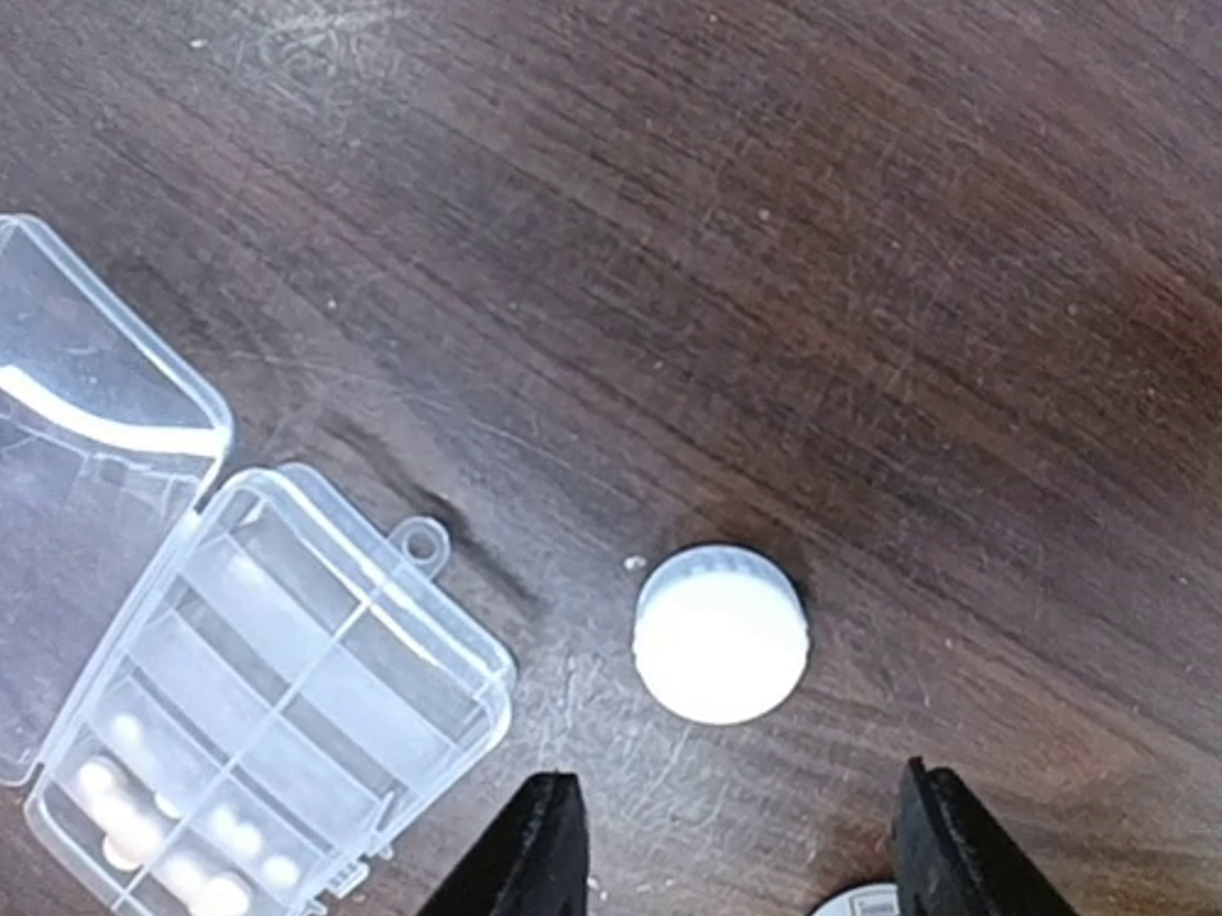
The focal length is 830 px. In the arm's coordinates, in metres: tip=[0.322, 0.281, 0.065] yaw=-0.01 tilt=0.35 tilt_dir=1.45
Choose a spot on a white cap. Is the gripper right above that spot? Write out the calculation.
White cap: at (723, 623)
Where the gripper would land: (729, 672)
Error right in the image ≈ 0.000 m
Error up in the image ≈ 0.009 m
Image right, in the arm's axes = (cos(yaw), sin(yaw)) = (cos(-0.01), sin(-0.01)) = (1.000, -0.010)
Image up, in the arm's axes = (-sin(yaw), cos(yaw)) = (0.010, 1.000)
Move = error right × image right + error up × image up = 0.000 × (1.000, -0.010) + 0.009 × (0.010, 1.000) = (0.000, 0.009) m
Goal = tip + move = (0.322, 0.281) + (0.000, 0.009) = (0.322, 0.290) m
Length of the move = √(0.000² + 0.009²) = 0.009 m
Lined up (within 0.02 m)? 0.009 < 0.02, so yes
